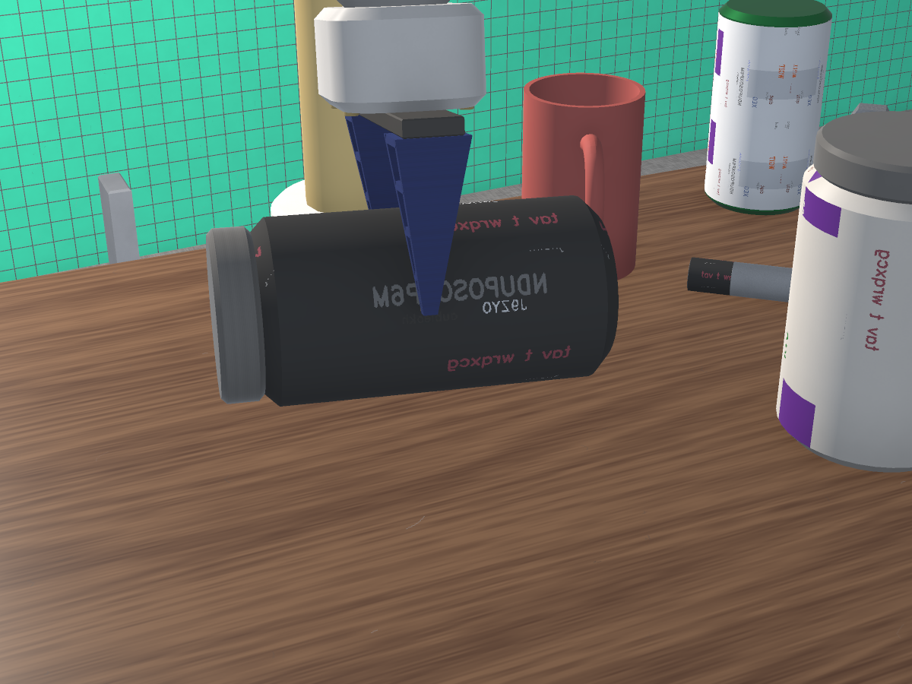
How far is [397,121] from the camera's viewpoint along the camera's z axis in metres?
0.42

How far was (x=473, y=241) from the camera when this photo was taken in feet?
1.53

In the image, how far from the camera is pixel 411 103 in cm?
43.9

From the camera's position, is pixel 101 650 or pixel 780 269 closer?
pixel 101 650

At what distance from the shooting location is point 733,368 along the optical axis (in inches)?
25.95

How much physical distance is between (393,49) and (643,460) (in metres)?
0.23

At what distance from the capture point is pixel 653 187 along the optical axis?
0.88 m

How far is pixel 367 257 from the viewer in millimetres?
457

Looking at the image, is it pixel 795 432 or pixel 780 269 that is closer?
pixel 795 432

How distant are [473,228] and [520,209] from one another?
0.02 m

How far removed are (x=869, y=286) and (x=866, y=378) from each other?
40 millimetres

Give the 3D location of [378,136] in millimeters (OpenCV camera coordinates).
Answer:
(-29, -77, 509)

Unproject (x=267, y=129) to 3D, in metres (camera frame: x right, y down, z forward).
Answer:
(-0.411, -0.462, 2.963)

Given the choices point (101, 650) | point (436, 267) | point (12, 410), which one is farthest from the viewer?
point (12, 410)

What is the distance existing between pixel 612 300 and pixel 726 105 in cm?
38.3

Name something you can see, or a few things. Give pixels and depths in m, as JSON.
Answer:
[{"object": "jar", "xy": [368, 321], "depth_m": 0.454}, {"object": "battery", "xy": [739, 279], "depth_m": 0.722}]

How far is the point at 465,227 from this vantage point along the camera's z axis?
1.539ft

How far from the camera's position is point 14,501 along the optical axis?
56.0 cm
